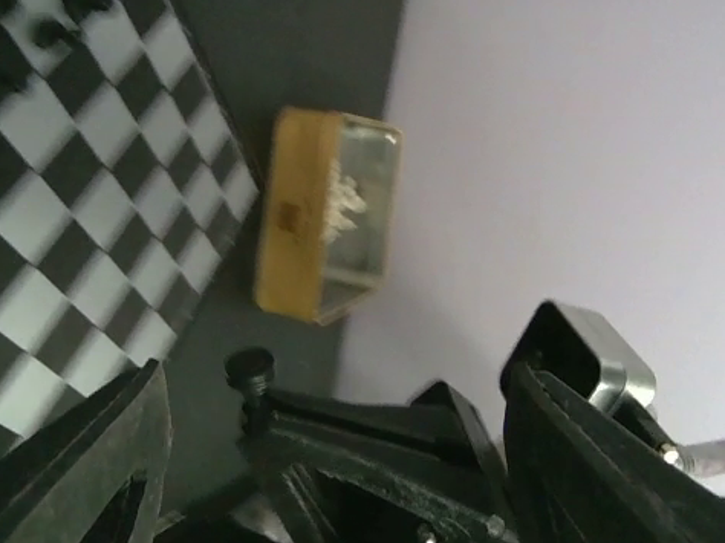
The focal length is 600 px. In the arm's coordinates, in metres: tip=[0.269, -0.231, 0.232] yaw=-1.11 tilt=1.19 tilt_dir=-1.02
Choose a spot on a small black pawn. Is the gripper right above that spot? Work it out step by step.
Small black pawn: pixel (49, 32)
Where the gripper would land: left of the picture
Gap right in the picture ~ 0.133 m
Gap up in the picture ~ 0.038 m
Picture right, in the arm's axes = (cos(yaw), sin(yaw)) = (cos(-1.11), sin(-1.11)) = (0.445, -0.896)
Picture up, in the arm's axes = (-sin(yaw), cos(yaw)) = (0.896, 0.445)
Move = gap right * picture right + gap up * picture up = 0.133 * (0.445, -0.896) + 0.038 * (0.896, 0.445) = (0.093, -0.102) m
Target = tip + move = (0.269, -0.231) + (0.093, -0.102) = (0.362, -0.333) m
Length of the move = sqrt(0.093**2 + (-0.102)**2) = 0.138 m
Lined up (within 0.02 m)? 0.138 >= 0.02, so no
